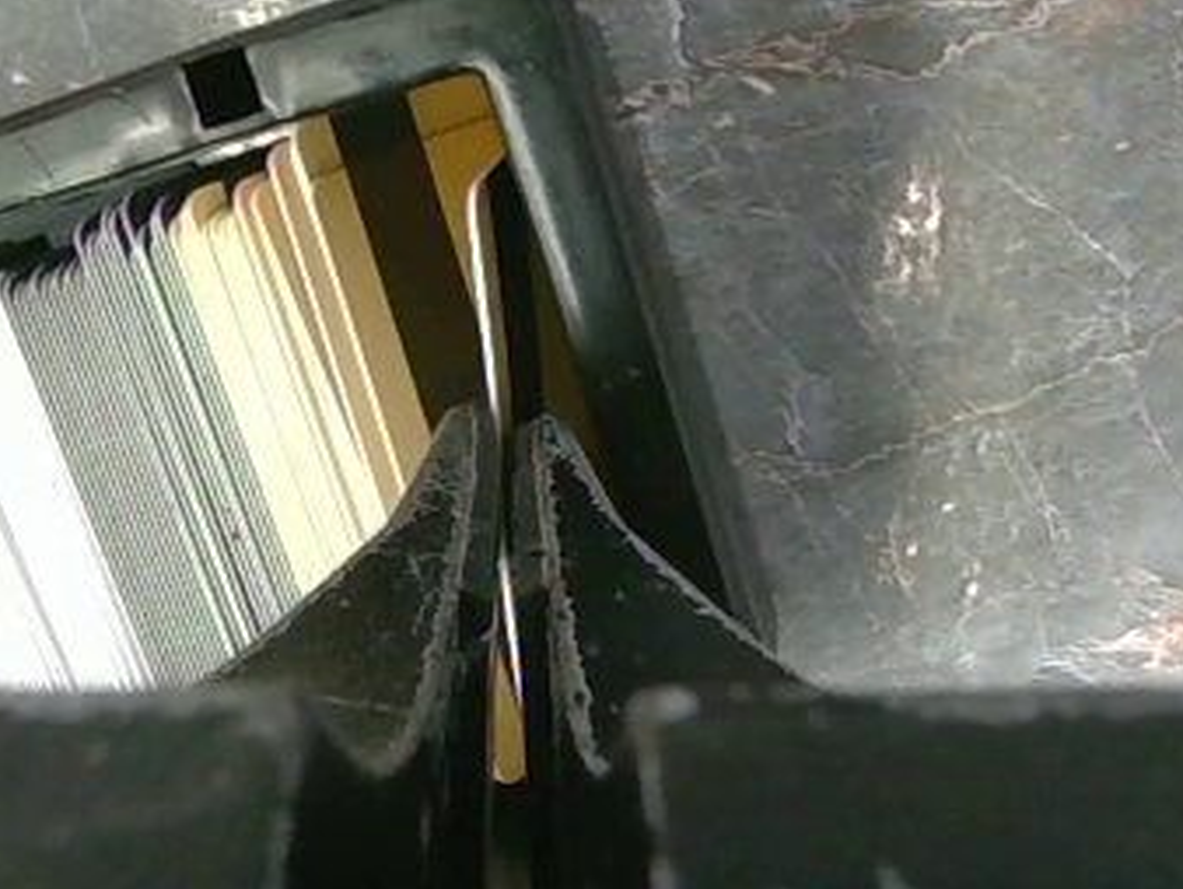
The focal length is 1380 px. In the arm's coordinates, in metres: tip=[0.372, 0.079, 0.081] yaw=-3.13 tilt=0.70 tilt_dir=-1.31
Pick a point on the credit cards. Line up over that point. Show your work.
Credit cards: pixel (75, 435)
Going straight down, the gripper lands at: (593, 300)
Gap right in the picture ≈ -0.064 m
Gap up in the picture ≈ -0.011 m
Picture right, in the arm's axes = (cos(yaw), sin(yaw)) = (cos(-3.13), sin(-3.13)) = (-1.000, -0.012)
Picture up, in the arm's axes = (-sin(yaw), cos(yaw)) = (0.012, -1.000)
Move = gap right · picture right + gap up · picture up = -0.064 · (-1.000, -0.012) + (-0.011) · (0.012, -1.000) = (0.064, 0.012) m
Target = tip + move = (0.372, 0.079) + (0.064, 0.012) = (0.436, 0.091) m
Length of the move = √(0.064² + 0.012²) = 0.065 m
Already lined up (within 0.02 m)? 0.065 ≥ 0.02, so no
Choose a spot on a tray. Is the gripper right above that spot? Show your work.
Tray: pixel (610, 260)
Going straight down, the gripper lands at: (593, 300)
Gap right in the picture ≈ 0.012 m
Gap up in the picture ≈ 0.021 m
Picture right, in the arm's axes = (cos(yaw), sin(yaw)) = (cos(-3.13), sin(-3.13)) = (-1.000, -0.012)
Picture up, in the arm's axes = (-sin(yaw), cos(yaw)) = (0.012, -1.000)
Move = gap right · picture right + gap up · picture up = 0.012 · (-1.000, -0.012) + 0.021 · (0.012, -1.000) = (-0.012, -0.021) m
Target = tip + move = (0.372, 0.079) + (-0.012, -0.021) = (0.360, 0.058) m
Length of the move = √((-0.012)² + (-0.021)²) = 0.024 m
Lined up (within 0.02 m)? 0.024 ≥ 0.02, so no
